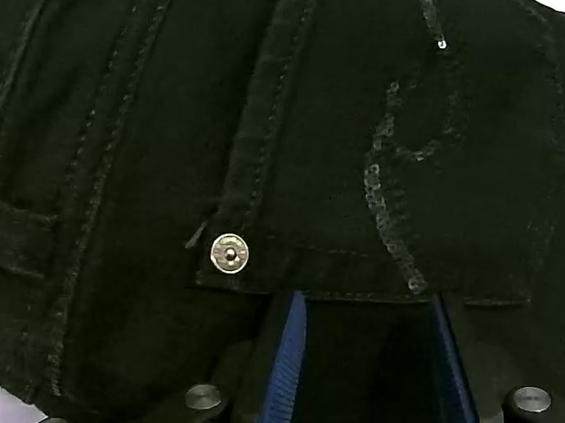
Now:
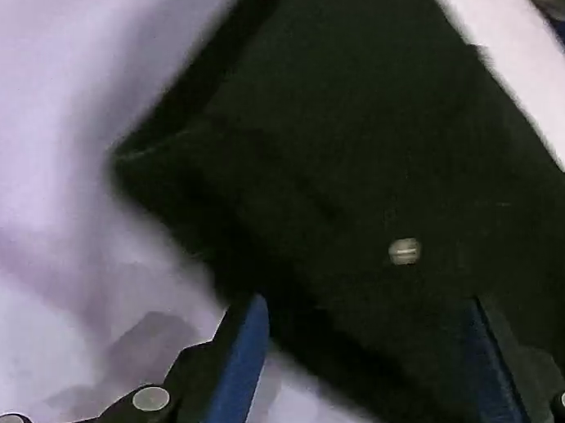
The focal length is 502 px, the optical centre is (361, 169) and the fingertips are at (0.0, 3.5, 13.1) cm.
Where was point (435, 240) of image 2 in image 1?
[290, 221]
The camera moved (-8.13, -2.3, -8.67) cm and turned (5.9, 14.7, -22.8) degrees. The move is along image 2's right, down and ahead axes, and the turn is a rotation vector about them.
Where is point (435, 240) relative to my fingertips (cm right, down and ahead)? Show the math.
Match in image 1: (290, 221)
Lens distortion: small
Without the rotation = (290, 221) rotated by (-5.9, -14.7, 22.8) degrees = (125, 217)
Parallax in x = 125 − 435 = -310 px
Pixels from centre = 125 − 361 = -236 px
Depth = (focal length × move right − pixels from centre × move ahead) / parallax = (502 × (-8.13) − (-236) × (-8.67)) / (-310) = (-4081.26 − 2046.12) / (-310) = -6127.38 / (-310) = 19.8 cm
Right of the camera = (x − centre x) × depth / focal length = (435 − 361) × 19.8 / 502 = 2.9 cm
Down from the camera = (y − centre y) × depth / focal length = (240 − 169) × 19.8 / 502 = 2.8 cm
From the fingertips = (right, down, depth) − fingertips = (2.9, 2.8, 19.8) − (0.0, 3.5, 13.1) = (2.9, -0.7, 6.7) cm
Would the fingertips close on that exact spot? no
